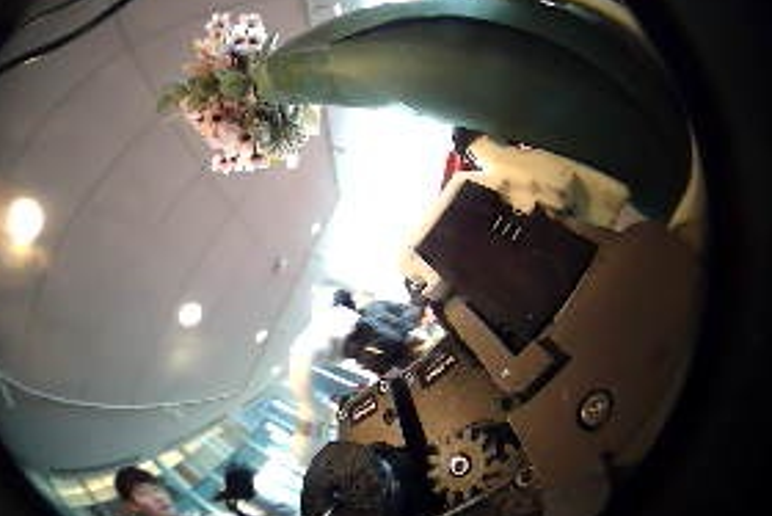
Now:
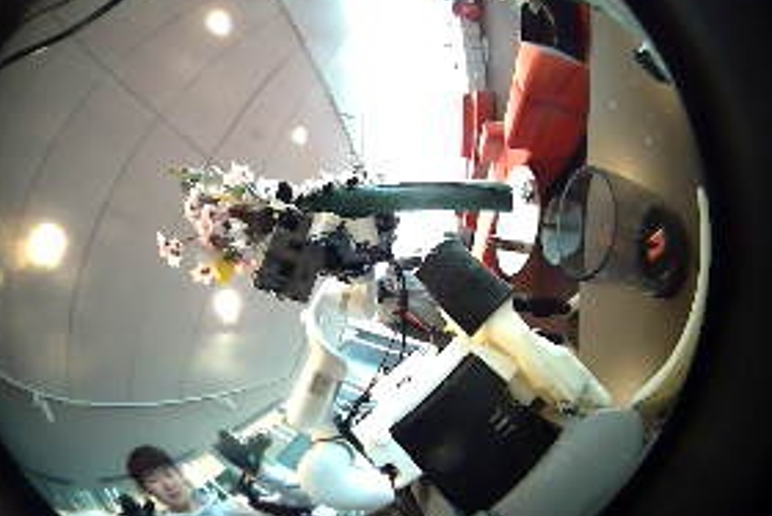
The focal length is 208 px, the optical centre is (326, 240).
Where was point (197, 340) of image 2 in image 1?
[157, 348]
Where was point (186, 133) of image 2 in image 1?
[186, 135]
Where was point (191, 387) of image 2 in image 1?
[147, 393]
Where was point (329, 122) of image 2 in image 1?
[321, 150]
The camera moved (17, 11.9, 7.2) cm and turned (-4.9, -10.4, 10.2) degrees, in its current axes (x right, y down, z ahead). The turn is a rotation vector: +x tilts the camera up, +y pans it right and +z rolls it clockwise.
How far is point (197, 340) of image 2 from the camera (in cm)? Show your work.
In image 1: (157, 348)
Lens distortion: too large to triangulate
Estimated depth ≈ 165.0 cm
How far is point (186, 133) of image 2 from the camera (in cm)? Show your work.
In image 1: (186, 135)
Lens distortion: too large to triangulate
Estimated depth ≈ 140.3 cm
